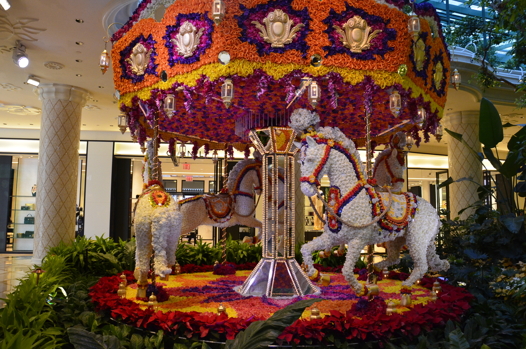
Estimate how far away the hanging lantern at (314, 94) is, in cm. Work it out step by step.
Endpoints: (313, 81), (314, 107)
Physical span ≈ 28.4 cm
Apparent span = √((314 − 313)² + (107 − 81)²) = 26 px
Focal length ≈ 390 px
Distance from the camera = focal length × physical span / apparent span = 390 × 28.4 / 26 = 426.0 cm
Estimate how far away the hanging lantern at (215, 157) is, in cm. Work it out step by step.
Endpoints: (214, 149), (214, 164)
Physical span ≈ 34.7 cm
Apparent span = 164 − 149 = 15 px
Distance from the camera = focal length × physical span / apparent span = 390 × 34.7 / 15 = 902.2 cm
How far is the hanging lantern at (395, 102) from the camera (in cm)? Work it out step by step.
Endpoints: (395, 90), (395, 116)
Physical span ≈ 29.7 cm
Apparent span = 116 − 90 = 26 px
Distance from the camera = focal length × physical span / apparent span = 390 × 29.7 / 26 = 445.5 cm
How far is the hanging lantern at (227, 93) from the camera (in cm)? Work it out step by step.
Endpoints: (227, 78), (227, 107)
Physical span ≈ 31.5 cm
Apparent span = 107 − 78 = 29 px
Distance from the camera = focal length × physical span / apparent span = 390 × 31.5 / 29 = 423.6 cm
